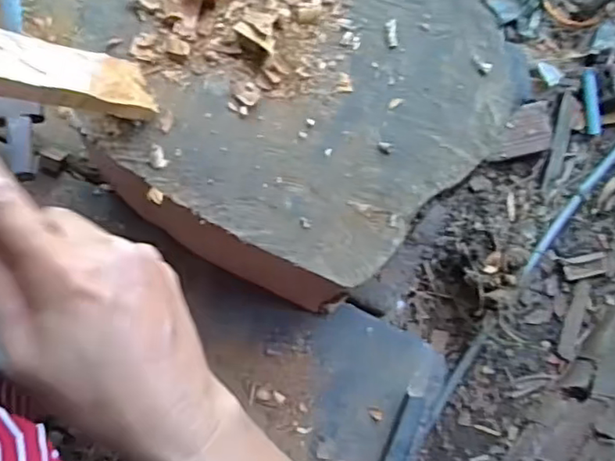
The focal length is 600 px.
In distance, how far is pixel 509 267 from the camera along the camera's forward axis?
1.28m

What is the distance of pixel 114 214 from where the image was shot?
720 millimetres

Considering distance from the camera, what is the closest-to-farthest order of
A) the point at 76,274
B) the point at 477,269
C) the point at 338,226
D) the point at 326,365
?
the point at 76,274
the point at 338,226
the point at 326,365
the point at 477,269

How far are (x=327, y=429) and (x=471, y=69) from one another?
425mm

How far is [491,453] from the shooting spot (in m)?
1.38

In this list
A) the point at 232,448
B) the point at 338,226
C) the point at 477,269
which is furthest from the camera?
the point at 477,269

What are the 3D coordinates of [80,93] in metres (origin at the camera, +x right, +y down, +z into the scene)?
(-0.152, -0.092, 0.392)

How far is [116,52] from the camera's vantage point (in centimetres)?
55.2

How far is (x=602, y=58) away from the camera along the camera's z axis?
1.43 meters

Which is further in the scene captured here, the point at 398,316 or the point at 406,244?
the point at 398,316

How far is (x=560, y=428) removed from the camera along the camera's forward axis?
1.27 m

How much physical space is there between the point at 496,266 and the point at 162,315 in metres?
1.13

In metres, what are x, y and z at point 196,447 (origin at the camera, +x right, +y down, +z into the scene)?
(-0.047, 0.092, 0.254)

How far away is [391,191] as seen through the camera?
567mm

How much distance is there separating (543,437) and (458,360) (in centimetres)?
22.8

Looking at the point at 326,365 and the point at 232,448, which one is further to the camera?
the point at 326,365

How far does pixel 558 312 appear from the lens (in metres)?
1.44

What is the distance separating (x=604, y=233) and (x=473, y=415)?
0.53 metres

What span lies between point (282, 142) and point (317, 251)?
108mm

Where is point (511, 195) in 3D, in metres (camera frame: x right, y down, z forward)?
(0.482, -0.083, 1.448)

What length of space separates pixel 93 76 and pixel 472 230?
3.533 feet

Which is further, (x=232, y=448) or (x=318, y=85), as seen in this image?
(x=318, y=85)

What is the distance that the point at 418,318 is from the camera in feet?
4.60
